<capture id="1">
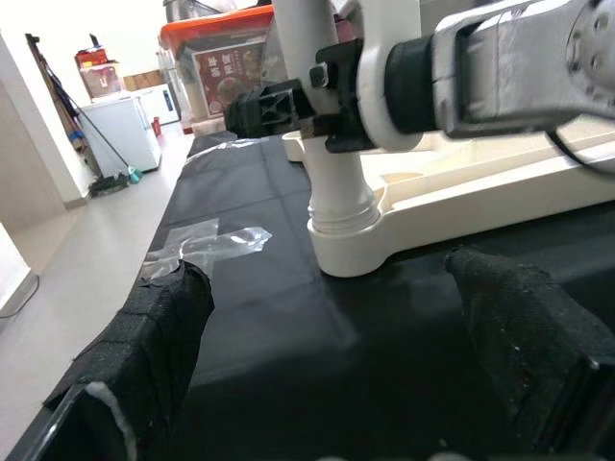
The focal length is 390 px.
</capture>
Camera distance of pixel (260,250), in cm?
35.6
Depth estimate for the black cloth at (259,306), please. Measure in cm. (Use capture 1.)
28.1
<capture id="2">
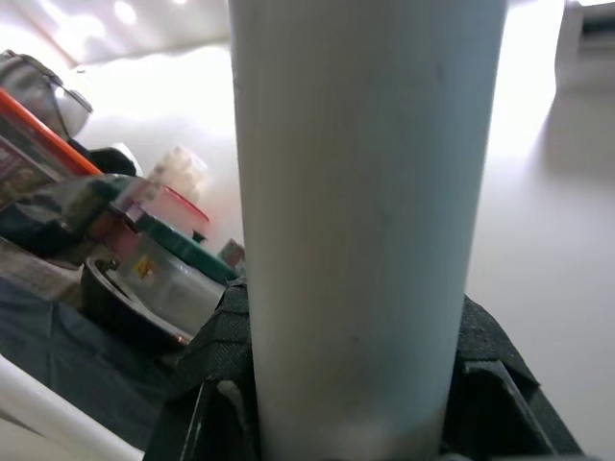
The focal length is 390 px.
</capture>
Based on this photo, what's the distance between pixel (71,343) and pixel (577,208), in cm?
111.1
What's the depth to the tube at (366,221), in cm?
5.5
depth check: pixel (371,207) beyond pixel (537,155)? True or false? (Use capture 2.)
False
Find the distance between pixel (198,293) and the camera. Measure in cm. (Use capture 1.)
9.4
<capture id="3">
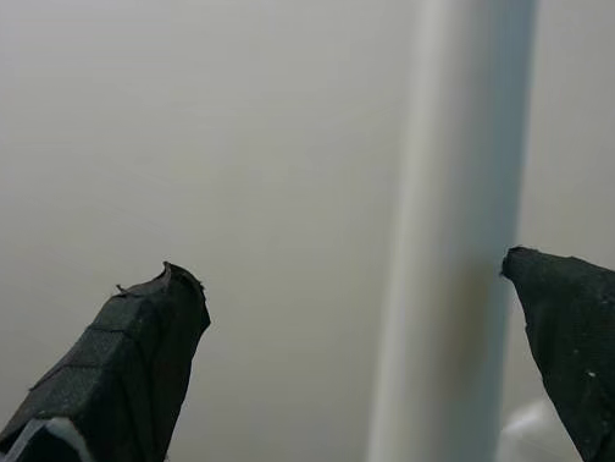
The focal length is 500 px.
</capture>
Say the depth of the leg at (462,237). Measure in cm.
10.8
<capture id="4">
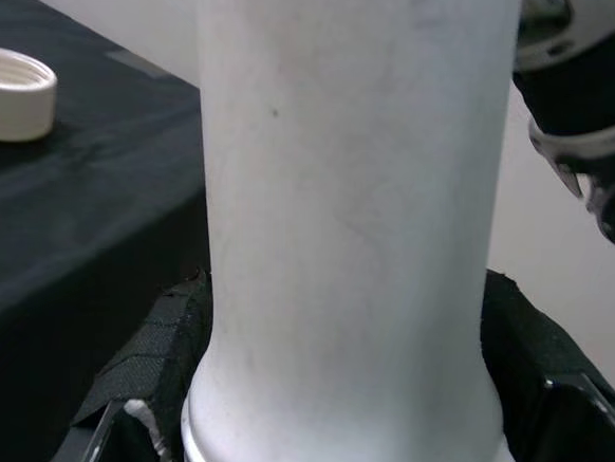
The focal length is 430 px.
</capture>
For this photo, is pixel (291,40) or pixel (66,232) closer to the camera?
pixel (291,40)
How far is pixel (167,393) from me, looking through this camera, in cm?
6.5
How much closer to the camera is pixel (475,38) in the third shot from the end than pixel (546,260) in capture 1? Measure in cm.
21.2
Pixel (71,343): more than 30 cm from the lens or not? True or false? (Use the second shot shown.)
True
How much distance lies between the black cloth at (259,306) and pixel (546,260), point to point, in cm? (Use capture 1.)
19.8
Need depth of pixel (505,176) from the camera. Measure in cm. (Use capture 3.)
10.9
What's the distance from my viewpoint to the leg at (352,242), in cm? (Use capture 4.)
5.3
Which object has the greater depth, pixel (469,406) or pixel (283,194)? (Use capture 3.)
pixel (283,194)
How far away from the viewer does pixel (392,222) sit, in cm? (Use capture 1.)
28.6
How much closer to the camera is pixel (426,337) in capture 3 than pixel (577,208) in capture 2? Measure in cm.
76.2
